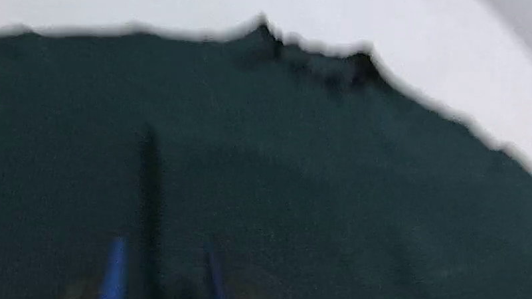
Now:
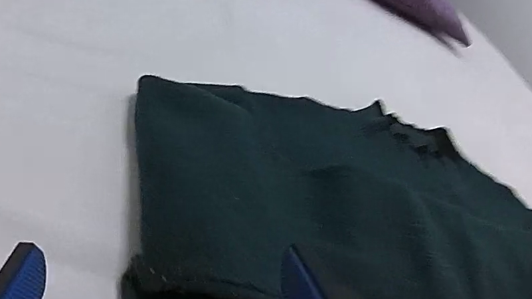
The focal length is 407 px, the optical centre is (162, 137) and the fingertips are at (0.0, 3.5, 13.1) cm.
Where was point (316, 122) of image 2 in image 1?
[161, 64]
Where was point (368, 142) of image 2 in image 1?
[248, 80]
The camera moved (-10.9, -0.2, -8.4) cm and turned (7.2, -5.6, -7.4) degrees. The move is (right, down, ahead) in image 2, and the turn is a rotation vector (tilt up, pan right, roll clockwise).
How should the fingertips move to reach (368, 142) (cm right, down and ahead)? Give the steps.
Same point in image 1: (248, 80)
Lens distortion: too large to triangulate
Estimated depth: about 32.6 cm
Right of the camera: about 18.2 cm
Down from the camera: about 0.4 cm
From the fingertips = (right, down, depth) - fingertips = (18.2, 0.4, 32.6) - (0.0, 3.5, 13.1) = (18.2, -3.1, 19.5) cm
Is that point where the fingertips would close? no
